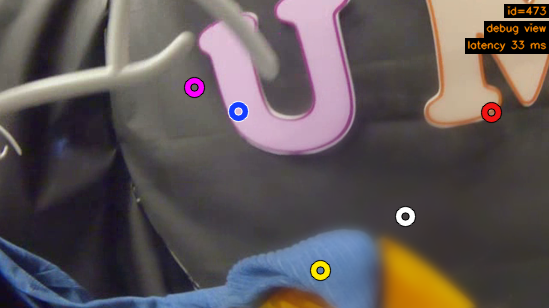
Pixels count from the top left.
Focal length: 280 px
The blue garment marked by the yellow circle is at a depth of 0.102 meters.
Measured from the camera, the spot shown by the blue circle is 0.468 meters away.
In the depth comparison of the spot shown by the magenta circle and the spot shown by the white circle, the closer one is the spot shown by the white circle.
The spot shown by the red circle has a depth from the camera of 0.282 meters.
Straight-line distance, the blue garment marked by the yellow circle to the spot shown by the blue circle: 0.398 meters.
